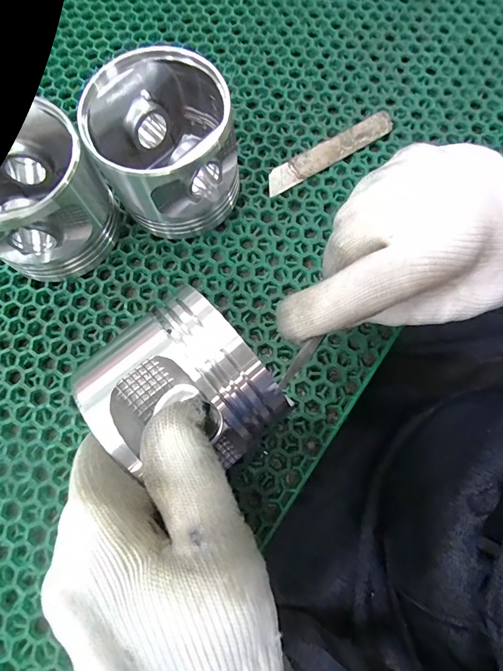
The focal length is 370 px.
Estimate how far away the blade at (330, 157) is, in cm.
25.8
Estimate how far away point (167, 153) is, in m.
0.185
